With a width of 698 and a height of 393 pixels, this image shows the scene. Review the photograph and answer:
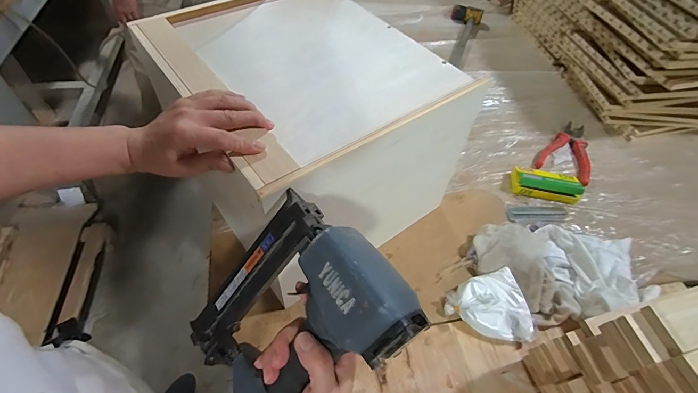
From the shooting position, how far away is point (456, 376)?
1.663ft

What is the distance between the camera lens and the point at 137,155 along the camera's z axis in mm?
374

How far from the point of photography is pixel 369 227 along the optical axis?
0.546 m

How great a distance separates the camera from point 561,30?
0.991 meters

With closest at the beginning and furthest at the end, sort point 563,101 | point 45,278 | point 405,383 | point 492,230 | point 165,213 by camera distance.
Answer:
1. point 405,383
2. point 492,230
3. point 563,101
4. point 45,278
5. point 165,213

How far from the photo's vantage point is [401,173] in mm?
502

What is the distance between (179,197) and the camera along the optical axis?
161.4 cm

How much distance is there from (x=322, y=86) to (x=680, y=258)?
68.2 cm

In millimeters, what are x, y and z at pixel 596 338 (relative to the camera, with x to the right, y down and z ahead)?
(250, 144, 369)

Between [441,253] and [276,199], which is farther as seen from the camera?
[441,253]

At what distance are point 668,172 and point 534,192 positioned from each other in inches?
13.12

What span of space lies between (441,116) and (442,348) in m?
0.328

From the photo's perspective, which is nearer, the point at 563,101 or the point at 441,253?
the point at 441,253

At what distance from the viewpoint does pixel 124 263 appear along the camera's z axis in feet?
4.707

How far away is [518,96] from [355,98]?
2.082 ft

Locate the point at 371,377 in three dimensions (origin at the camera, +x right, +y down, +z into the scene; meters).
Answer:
(0.031, 0.248, 0.499)

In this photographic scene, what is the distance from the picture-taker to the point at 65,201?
1.462 m

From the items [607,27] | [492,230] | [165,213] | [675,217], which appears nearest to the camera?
[492,230]

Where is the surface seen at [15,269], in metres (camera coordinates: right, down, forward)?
(-1.112, 0.244, 1.216)

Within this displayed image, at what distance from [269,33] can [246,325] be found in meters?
0.437

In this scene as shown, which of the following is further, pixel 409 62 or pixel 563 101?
pixel 563 101

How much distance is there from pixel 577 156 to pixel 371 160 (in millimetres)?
578

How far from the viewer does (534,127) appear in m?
0.855
